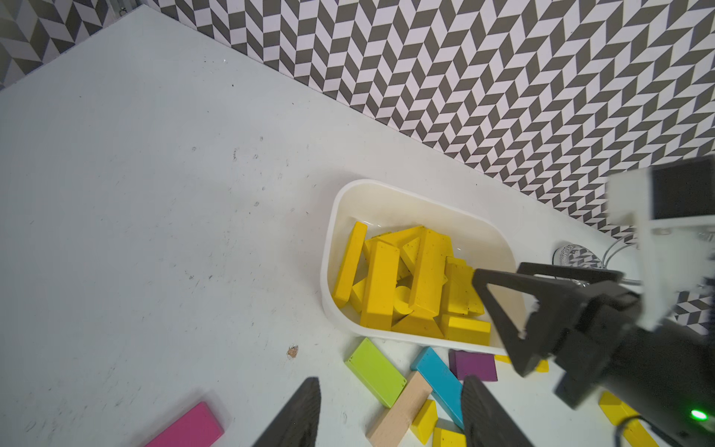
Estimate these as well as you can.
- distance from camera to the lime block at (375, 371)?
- It's 25.5 centimeters away.
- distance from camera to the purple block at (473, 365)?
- It's 30.2 centimeters away.
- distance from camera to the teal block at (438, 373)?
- It's 28.1 centimeters away.
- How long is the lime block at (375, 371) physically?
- Around 6.2 centimeters, longest side.
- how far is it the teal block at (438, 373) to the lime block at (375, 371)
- That's roughly 7.6 centimeters.
